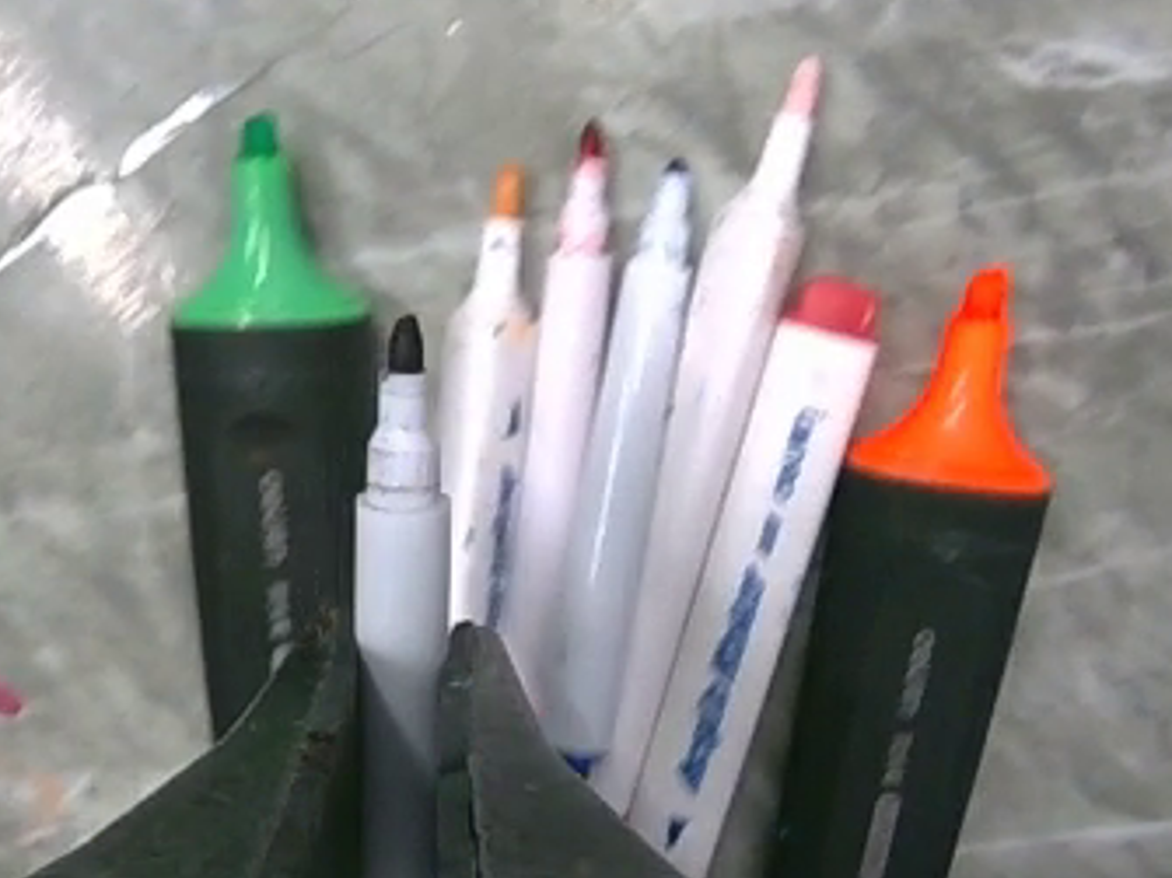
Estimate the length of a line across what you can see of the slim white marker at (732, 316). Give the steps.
Actual size ≈ 8.5 cm
Endpoints: (623, 672), (812, 57)
Apparent size = √((812 − 623)² + (672 − 57)²) = 643 px
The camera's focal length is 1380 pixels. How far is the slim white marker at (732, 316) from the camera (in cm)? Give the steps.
Depth = focal length × actual size ÷ apparent size = 1380 × 8.5 ÷ 643 = 18.2 cm
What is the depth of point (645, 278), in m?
0.182
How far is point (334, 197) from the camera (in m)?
0.191
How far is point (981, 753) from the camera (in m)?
0.189
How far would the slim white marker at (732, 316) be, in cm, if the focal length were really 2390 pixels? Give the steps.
Depth = focal length × actual size ÷ apparent size = 2390 × 8.5 ÷ 643 = 31.6 cm
